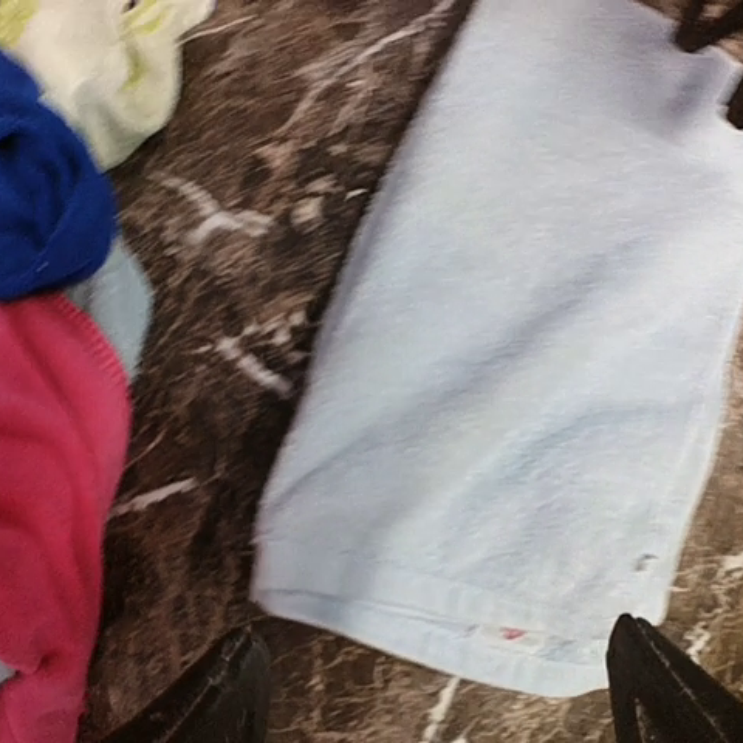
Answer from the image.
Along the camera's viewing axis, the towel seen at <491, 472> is 0.19 m out.
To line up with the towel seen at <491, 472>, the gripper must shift right.
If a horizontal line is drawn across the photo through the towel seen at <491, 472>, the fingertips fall below it.
